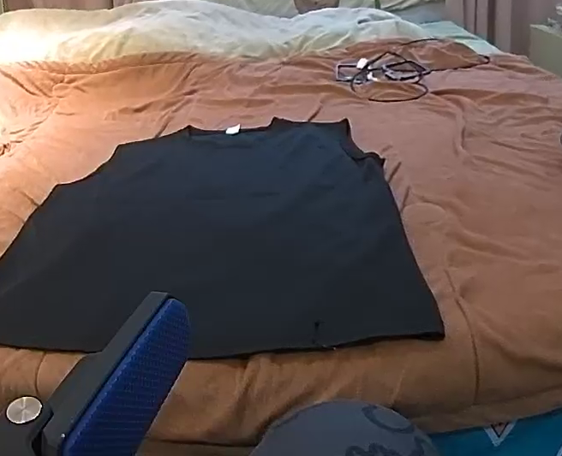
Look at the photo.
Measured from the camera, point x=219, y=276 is 51.1cm away.
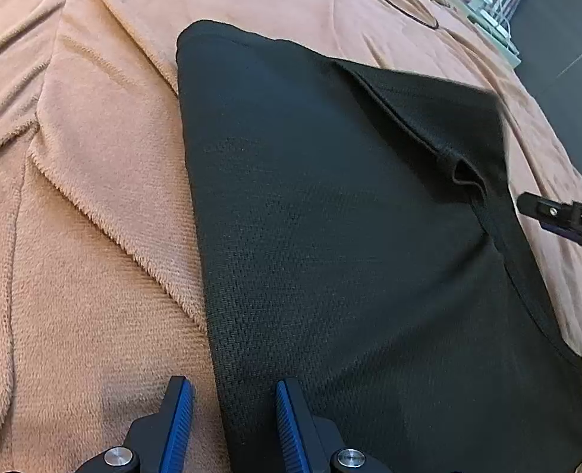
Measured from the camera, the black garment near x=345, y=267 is 15.3cm away.
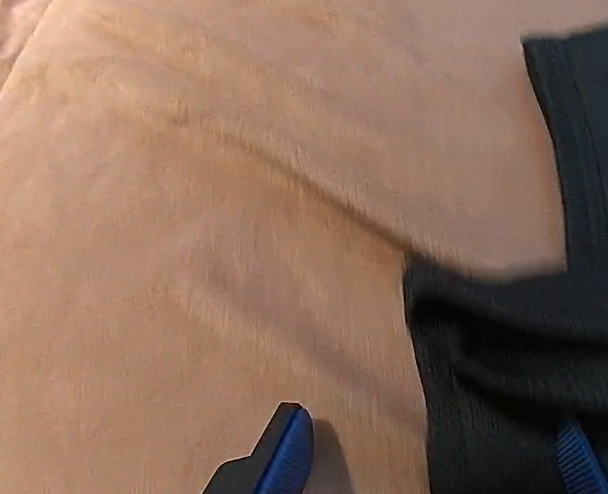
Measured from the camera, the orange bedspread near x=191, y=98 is 18.2cm away.
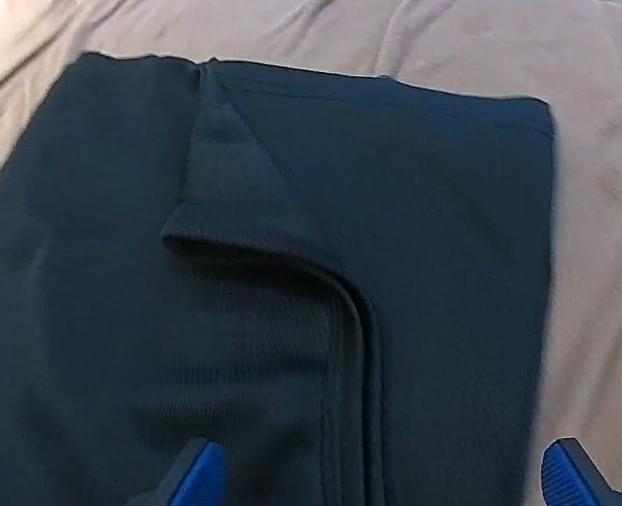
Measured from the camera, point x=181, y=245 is 18.6cm away.
